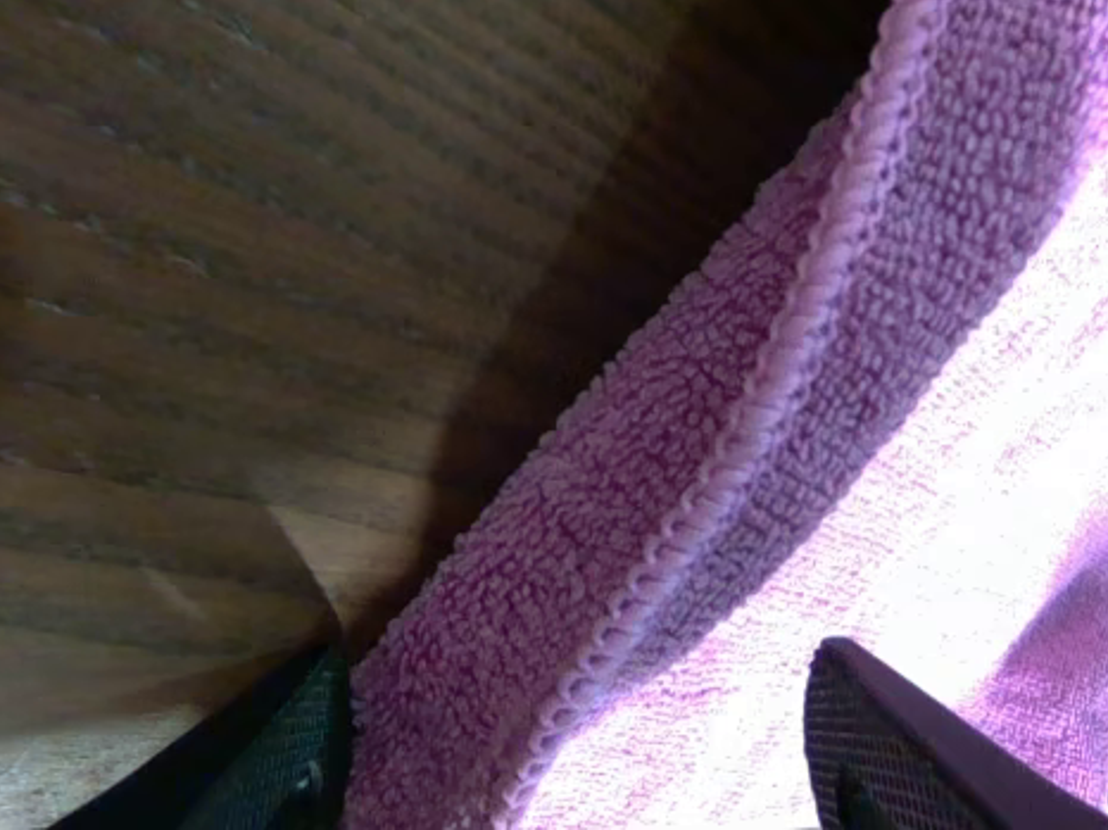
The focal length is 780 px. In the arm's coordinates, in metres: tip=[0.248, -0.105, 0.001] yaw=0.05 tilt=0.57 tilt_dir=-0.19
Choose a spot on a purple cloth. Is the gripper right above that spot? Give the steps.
Purple cloth: at (1056, 162)
Spot straight below the gripper: (494, 592)
Error right in the image: about 0.043 m
Error up in the image: about 0.061 m
Image right, in the arm's axes = (cos(yaw), sin(yaw)) = (cos(0.05), sin(0.05)) = (0.999, 0.050)
Image up, in the arm's axes = (-sin(yaw), cos(yaw)) = (-0.050, 0.999)
Move = error right * image right + error up * image up = 0.043 * (0.999, 0.050) + 0.061 * (-0.050, 0.999) = (0.040, 0.063) m
New position = tip + move = (0.248, -0.105) + (0.040, 0.063) = (0.288, -0.042) m
Distance to move = sqrt(0.040^2 + 0.063^2) = 0.075 m
Lined up (within 0.02 m)? 0.075 >= 0.02, so no
